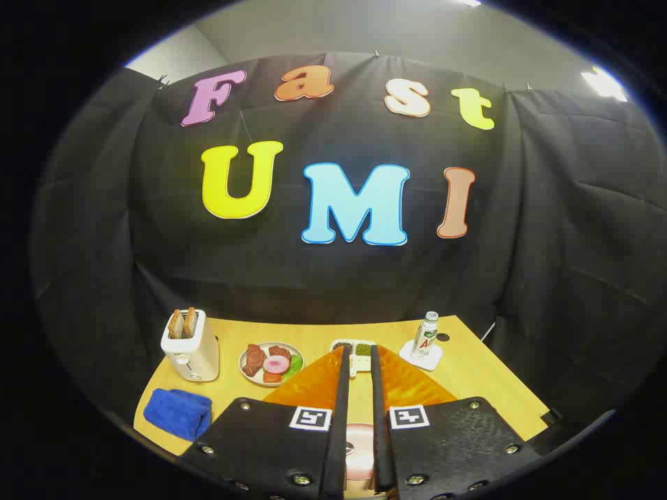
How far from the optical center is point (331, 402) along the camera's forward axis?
7.8cm

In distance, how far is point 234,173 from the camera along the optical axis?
66.6 centimetres

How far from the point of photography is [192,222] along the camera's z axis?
0.700m

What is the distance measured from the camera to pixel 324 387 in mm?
91

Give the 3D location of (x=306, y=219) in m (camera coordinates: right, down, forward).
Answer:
(-0.090, -0.115, 0.730)

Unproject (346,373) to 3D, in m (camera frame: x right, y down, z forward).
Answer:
(0.005, 0.076, 0.106)

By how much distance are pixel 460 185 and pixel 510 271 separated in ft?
1.701

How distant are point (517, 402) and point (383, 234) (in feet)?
2.578

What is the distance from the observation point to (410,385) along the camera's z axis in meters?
0.085

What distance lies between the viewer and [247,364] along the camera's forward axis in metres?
0.548

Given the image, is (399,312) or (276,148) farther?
(399,312)

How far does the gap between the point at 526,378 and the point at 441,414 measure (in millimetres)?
1132

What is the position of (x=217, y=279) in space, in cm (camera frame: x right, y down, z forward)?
(-43.7, 12.0, 77.1)

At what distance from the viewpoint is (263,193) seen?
69.3 centimetres

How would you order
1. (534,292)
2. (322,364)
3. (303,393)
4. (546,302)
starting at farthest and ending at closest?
(534,292) → (546,302) → (322,364) → (303,393)

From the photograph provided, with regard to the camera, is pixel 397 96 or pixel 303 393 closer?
pixel 303 393

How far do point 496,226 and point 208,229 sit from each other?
1.110 m

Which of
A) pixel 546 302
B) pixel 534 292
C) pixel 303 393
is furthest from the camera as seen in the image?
pixel 534 292

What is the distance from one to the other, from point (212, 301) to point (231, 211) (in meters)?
0.412

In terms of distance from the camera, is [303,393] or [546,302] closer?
[303,393]

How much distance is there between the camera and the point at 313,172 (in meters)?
0.685

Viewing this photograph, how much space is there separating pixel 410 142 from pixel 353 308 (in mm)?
729

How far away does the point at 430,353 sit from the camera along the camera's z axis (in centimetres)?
64.1
